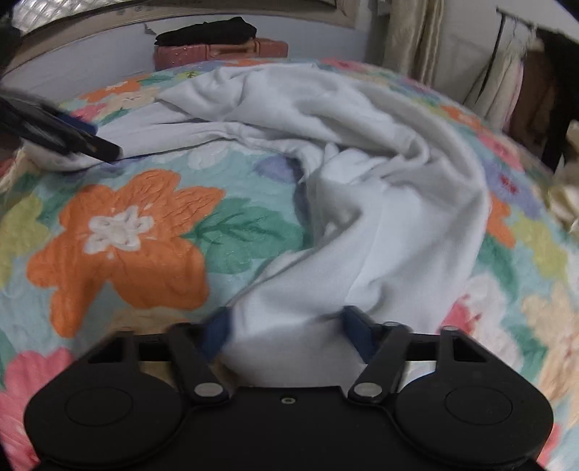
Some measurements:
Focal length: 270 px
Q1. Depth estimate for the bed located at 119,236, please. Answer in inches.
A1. 7.2

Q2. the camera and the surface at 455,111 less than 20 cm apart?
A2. no

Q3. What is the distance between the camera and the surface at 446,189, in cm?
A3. 19.0

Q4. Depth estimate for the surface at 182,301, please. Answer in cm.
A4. 15.7

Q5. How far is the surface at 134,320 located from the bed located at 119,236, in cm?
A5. 7.8

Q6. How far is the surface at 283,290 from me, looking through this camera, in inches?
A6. 5.5

